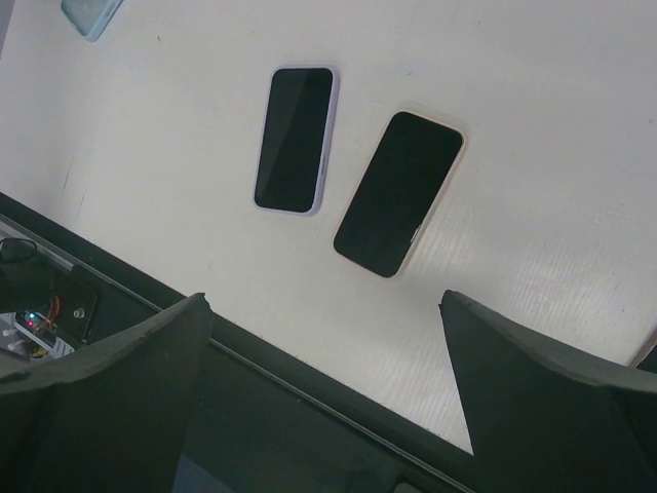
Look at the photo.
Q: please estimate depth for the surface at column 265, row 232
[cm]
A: Close to 42.6 cm.
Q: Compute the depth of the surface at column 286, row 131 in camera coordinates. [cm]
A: Depth: 40.7 cm.
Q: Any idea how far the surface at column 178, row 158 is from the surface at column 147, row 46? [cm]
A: Looks like 15.3 cm.
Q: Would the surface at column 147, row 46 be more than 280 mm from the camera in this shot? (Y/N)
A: Y
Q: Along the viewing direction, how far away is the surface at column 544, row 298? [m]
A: The surface at column 544, row 298 sits about 0.330 m away.
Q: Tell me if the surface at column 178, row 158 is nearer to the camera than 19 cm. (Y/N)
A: N
